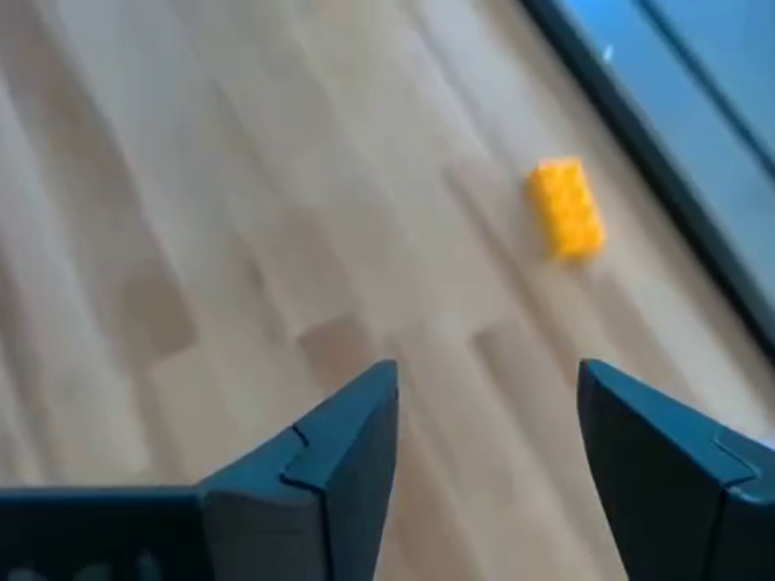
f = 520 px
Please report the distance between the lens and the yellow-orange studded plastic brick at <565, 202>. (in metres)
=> 0.347 metres.
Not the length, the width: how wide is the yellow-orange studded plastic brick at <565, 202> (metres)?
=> 0.037 metres.
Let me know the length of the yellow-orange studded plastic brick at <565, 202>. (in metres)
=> 0.068 metres.
